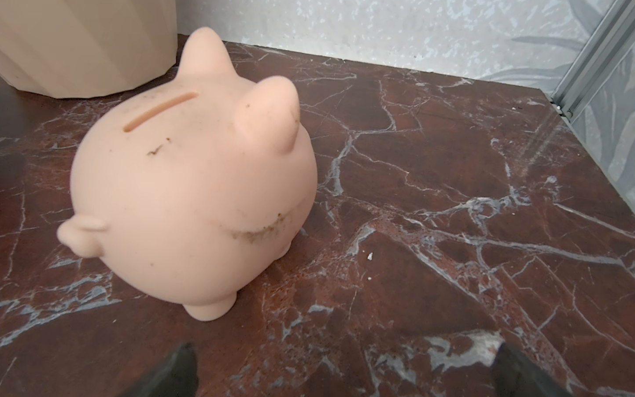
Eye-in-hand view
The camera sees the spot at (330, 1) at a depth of 37.9 cm.
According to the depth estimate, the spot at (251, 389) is 15.7 cm from the camera.
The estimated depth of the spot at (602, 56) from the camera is 35.3 cm.
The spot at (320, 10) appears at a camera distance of 38.7 cm.
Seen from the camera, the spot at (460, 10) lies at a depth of 36.6 cm.
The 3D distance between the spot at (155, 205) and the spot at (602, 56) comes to 52.7 cm.
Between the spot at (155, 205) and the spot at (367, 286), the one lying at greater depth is the spot at (367, 286).
